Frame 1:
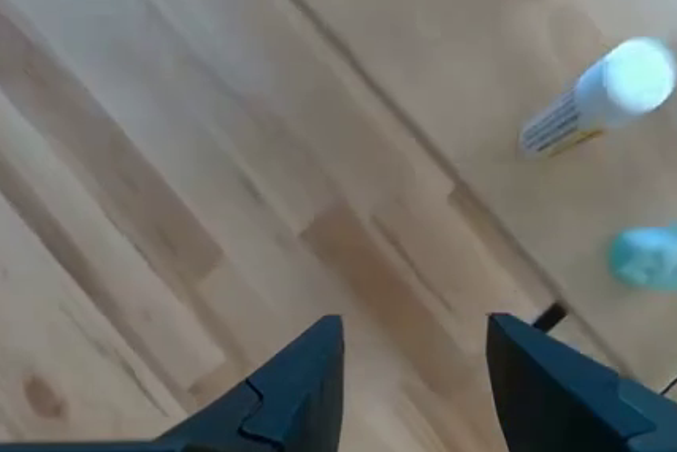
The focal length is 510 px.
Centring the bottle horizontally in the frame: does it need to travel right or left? left
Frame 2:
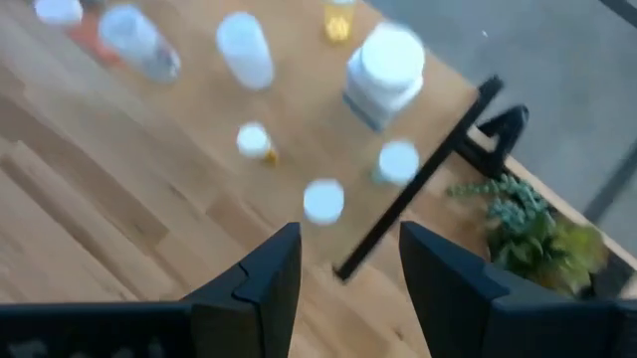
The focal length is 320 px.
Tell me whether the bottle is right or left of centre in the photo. left
